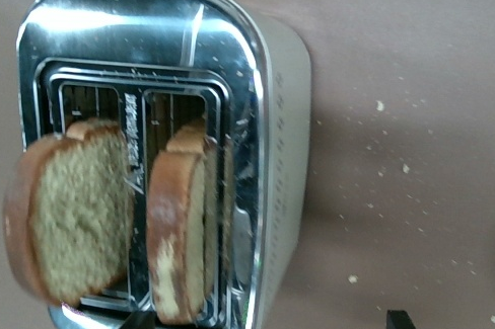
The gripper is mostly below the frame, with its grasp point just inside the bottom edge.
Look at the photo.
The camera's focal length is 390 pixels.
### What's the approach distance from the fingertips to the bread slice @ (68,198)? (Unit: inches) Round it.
2 inches.

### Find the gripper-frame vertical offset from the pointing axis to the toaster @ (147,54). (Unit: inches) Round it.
5 inches up.

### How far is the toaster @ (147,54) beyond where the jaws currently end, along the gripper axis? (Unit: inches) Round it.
2 inches.

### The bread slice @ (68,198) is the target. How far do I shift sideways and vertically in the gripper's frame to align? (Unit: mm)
115 millimetres left / 42 millimetres up.

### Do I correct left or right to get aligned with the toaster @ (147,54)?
Left.

